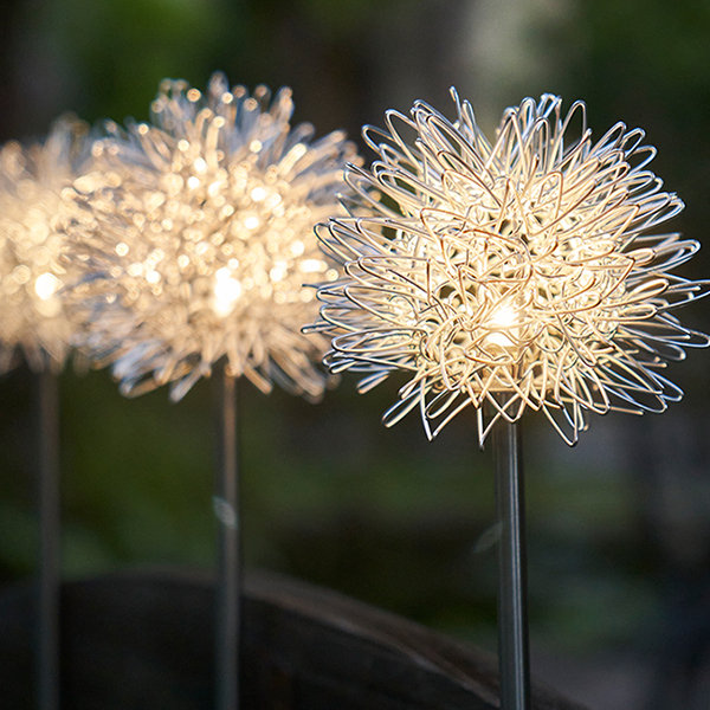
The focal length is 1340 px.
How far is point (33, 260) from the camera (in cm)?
67.2
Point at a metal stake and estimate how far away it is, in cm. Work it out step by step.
Pixel: (511, 569)
Endpoints: (507, 423), (516, 709)
Apparent size = √((516 - 507)² + (709 - 423)²) = 286 px
True size ≈ 9.8 cm
Distance = focal length × true size / apparent size = 1340 × 9.8 / 286 = 45.9 cm
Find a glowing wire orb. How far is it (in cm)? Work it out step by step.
Pixel: (208, 241)
Endpoints: (178, 398), (239, 88)
Apparent size = √((239 - 178)² + (398 - 88)²) = 316 px
True size ≈ 13.1 cm
Distance = focal length × true size / apparent size = 1340 × 13.1 / 316 = 55.6 cm
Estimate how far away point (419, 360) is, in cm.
45.6
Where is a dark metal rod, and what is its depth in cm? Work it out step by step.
Pixel: (228, 553)
Endpoints: (224, 368), (228, 709)
Apparent size = √((228 - 224)² + (709 - 368)²) = 341 px
True size ≈ 15.2 cm
Distance = focal length × true size / apparent size = 1340 × 15.2 / 341 = 59.7 cm
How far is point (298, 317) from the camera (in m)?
0.57
